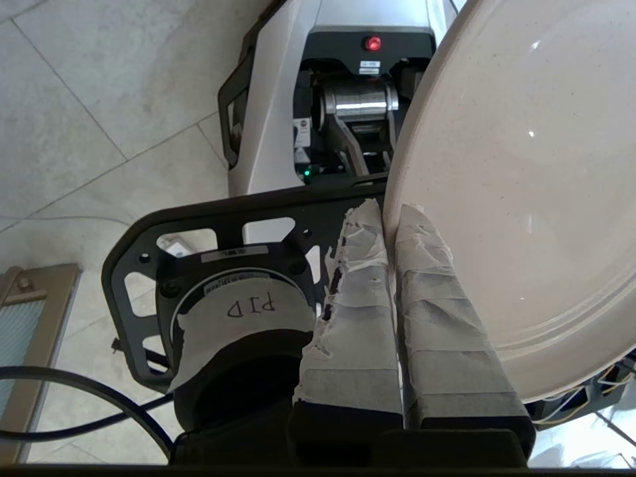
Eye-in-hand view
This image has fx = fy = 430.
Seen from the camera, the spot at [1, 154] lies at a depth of 37.2 in.
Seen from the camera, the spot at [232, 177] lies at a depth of 34.9 in.
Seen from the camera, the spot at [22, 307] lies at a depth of 38.7 in.
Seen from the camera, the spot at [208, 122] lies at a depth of 40.8 in.
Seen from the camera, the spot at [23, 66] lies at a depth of 34.6 in.
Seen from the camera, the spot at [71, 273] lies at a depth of 42.3 in.
